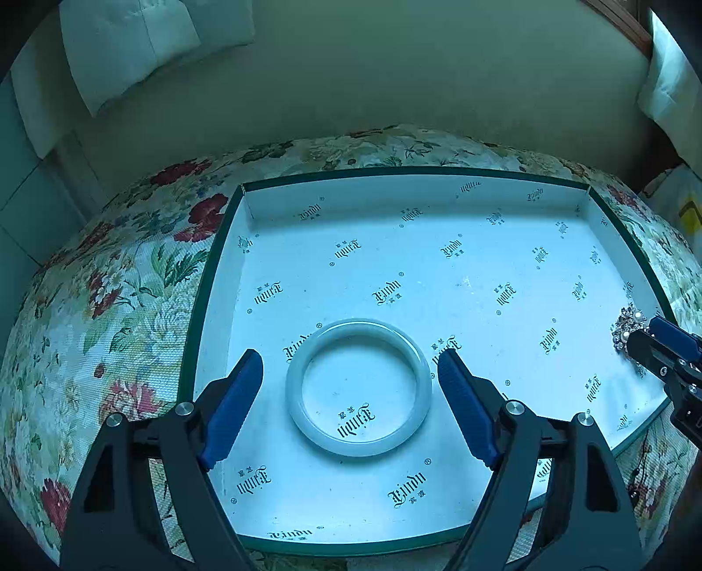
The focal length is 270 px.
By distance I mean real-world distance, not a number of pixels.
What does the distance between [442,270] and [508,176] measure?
0.109 m

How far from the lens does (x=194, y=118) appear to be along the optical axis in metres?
0.313

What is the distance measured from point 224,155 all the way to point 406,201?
293 mm

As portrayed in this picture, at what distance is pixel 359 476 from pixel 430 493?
0.113 ft

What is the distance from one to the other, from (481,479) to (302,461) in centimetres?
8.6

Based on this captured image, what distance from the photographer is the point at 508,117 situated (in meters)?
0.340

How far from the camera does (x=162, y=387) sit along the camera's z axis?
0.412 ft

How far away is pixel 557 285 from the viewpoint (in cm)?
15.5

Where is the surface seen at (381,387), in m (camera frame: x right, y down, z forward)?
(0.015, 0.051, 0.126)

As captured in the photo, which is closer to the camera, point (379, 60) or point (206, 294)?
point (206, 294)

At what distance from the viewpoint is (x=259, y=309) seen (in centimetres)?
15.5

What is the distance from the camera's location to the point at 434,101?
33.5cm

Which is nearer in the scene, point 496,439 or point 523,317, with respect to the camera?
point 496,439

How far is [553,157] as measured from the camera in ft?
1.073

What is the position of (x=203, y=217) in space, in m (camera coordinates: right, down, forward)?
(-0.152, -0.068, 0.243)

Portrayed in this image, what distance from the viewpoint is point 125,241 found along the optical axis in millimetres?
225

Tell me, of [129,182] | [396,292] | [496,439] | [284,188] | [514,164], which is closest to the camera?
[496,439]

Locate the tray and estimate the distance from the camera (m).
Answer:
[219,245], 0.148 m
